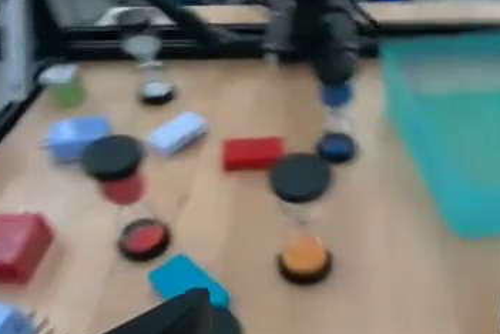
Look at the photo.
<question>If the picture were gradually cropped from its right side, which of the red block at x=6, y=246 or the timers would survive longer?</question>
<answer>the red block</answer>
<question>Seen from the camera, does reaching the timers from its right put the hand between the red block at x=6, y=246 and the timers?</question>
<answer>no</answer>
